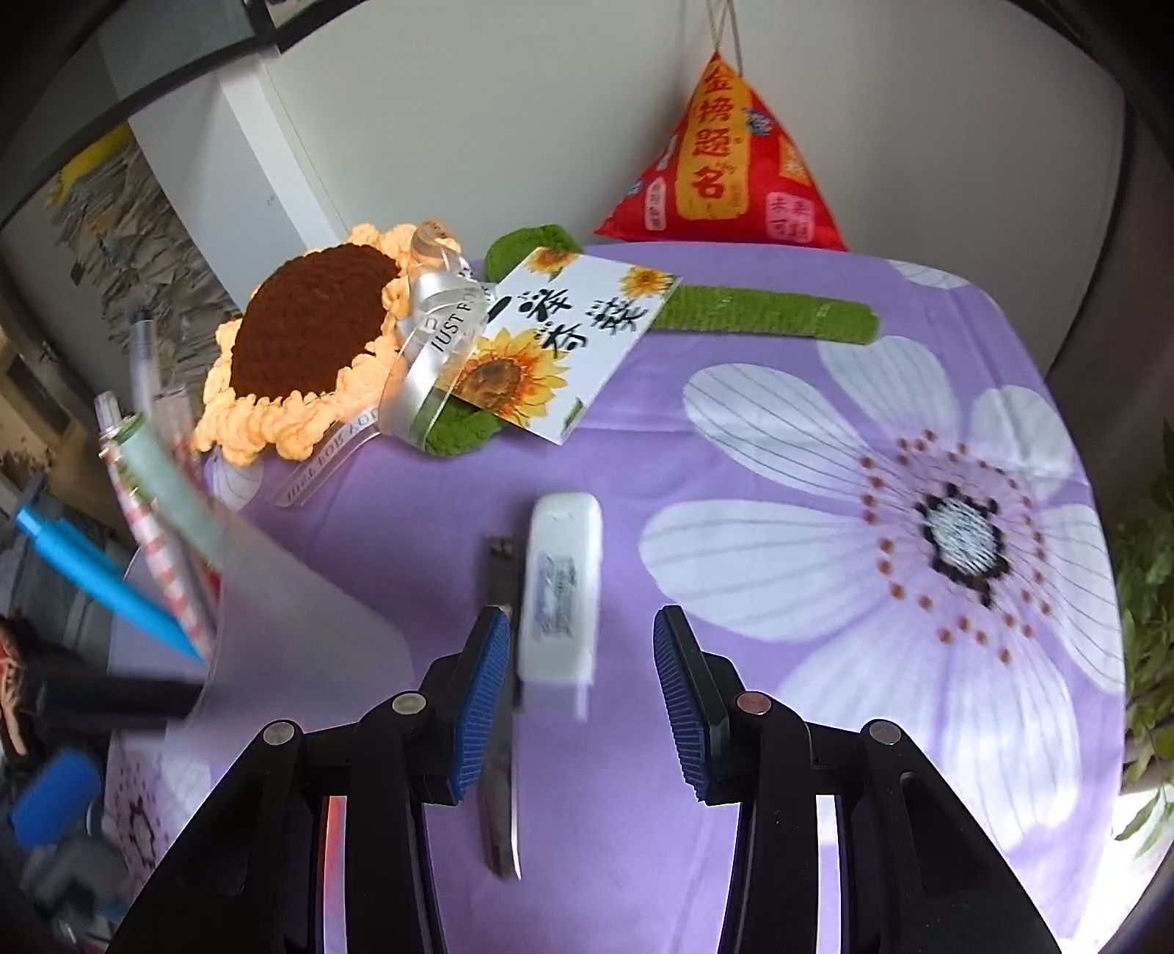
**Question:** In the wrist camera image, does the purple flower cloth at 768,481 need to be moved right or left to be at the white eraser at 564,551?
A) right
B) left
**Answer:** B) left

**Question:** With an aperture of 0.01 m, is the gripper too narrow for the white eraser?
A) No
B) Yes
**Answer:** B) Yes

